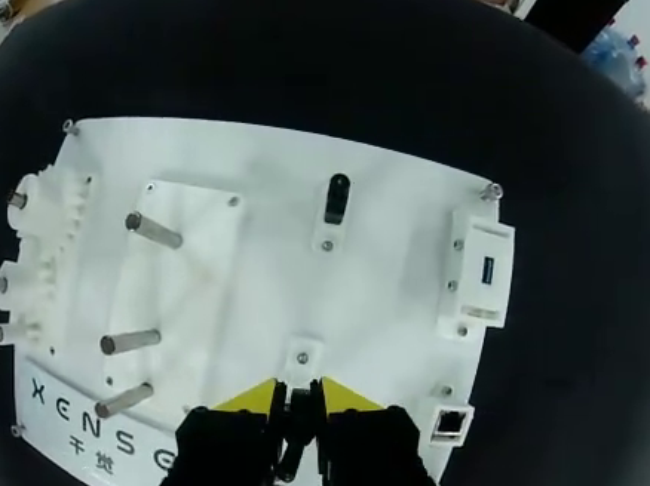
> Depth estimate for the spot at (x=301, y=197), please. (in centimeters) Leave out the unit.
15.4
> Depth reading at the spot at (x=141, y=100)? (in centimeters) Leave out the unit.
17.3
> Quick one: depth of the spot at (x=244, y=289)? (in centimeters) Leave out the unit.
14.3
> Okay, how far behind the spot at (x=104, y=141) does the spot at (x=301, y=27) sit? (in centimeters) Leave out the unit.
2.7
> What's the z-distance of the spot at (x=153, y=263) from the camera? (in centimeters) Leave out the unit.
14.3
